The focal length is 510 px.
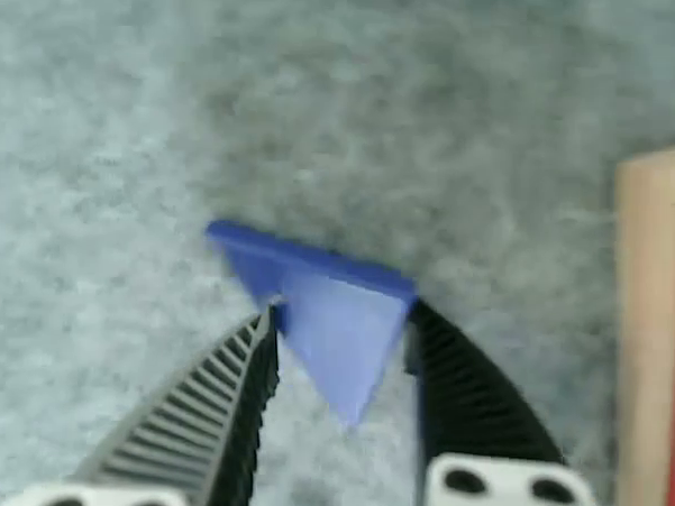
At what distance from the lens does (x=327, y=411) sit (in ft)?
0.459

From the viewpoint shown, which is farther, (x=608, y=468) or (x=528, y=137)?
(x=608, y=468)

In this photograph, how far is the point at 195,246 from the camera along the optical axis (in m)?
0.125

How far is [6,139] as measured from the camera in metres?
0.111

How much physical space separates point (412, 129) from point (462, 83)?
0.046 ft

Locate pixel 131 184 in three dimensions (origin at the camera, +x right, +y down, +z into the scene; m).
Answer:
(-0.048, -0.016, 0.118)

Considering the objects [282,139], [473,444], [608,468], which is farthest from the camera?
[608,468]

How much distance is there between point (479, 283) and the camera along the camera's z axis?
0.135 metres

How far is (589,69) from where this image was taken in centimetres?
11.4

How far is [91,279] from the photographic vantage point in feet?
0.416

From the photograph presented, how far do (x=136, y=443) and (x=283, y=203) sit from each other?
0.062m

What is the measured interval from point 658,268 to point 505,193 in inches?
1.57

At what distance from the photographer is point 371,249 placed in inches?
5.06

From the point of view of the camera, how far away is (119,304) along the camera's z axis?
0.427 feet

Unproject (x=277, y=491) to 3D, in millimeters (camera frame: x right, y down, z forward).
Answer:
(-17, 70, 148)

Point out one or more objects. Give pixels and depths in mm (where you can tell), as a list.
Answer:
- tray (644,325): 131 mm
- dark blue triangle (335,309)

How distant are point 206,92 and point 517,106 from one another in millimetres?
69

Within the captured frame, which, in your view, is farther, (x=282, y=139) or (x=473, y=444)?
(x=282, y=139)
